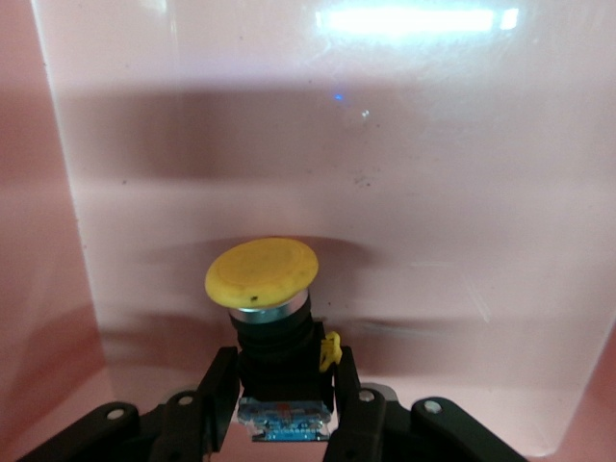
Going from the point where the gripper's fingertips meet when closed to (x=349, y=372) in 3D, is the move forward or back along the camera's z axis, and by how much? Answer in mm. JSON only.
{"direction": "back", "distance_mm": 27}

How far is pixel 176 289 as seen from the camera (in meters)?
0.16

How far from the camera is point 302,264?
0.13m

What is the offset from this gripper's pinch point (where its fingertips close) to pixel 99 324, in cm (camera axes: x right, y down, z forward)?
(-8.6, -1.7, 0.6)

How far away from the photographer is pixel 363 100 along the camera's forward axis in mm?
121

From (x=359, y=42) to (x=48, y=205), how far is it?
124 mm

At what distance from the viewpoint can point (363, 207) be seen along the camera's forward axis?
0.444 feet

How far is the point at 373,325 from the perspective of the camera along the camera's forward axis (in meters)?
0.15

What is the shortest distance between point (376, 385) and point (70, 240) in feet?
0.46

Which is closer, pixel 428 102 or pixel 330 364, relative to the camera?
pixel 428 102

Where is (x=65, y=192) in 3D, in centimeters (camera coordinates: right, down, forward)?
(-9.4, -1.6, 14.3)

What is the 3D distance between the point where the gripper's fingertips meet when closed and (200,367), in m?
0.04

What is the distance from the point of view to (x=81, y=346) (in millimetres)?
162

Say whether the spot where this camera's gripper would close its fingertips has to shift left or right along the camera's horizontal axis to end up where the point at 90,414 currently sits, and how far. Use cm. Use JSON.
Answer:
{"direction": "left", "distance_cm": 5.4}

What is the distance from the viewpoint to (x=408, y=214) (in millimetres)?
134

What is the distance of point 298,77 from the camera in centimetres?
12.0

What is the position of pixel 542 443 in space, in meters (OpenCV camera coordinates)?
(0.108, 0.098, 0.171)

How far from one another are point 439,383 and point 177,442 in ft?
0.38

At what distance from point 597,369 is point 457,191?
0.10 meters

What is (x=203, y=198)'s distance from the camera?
140 mm

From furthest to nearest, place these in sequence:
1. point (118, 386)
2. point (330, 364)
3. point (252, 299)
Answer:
1. point (118, 386)
2. point (330, 364)
3. point (252, 299)

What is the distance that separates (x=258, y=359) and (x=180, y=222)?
6.0cm

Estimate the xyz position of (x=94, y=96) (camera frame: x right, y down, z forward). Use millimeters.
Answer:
(-75, -48, 129)

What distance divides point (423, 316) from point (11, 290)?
0.496 ft

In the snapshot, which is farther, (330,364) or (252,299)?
(330,364)

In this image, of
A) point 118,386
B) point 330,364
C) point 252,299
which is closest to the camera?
point 252,299
